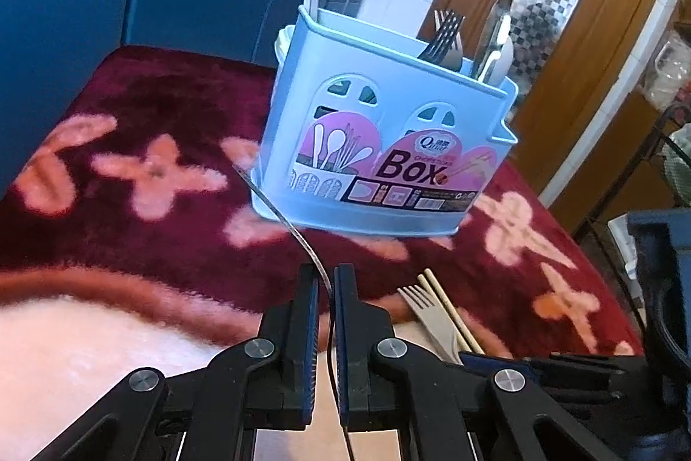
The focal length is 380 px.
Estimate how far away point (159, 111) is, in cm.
32.2
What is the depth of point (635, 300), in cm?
38.4
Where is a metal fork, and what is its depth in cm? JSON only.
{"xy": [433, 316], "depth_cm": 22.2}
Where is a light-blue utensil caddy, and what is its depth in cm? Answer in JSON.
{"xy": [355, 91], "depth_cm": 21.6}
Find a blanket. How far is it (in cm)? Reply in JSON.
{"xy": [126, 250], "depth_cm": 18.9}
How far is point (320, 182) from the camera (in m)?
0.254
